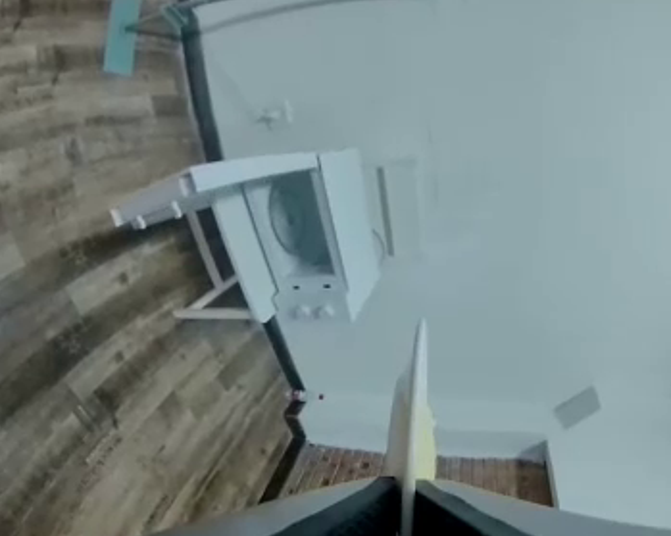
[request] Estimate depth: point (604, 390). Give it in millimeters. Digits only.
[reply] 869
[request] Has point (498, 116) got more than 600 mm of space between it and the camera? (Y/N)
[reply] Y
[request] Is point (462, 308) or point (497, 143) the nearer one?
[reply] point (497, 143)
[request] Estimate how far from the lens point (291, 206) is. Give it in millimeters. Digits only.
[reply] 934
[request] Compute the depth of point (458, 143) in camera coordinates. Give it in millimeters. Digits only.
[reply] 844
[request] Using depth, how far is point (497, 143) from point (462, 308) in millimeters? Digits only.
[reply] 593
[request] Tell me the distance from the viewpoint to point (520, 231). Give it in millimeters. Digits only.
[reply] 852
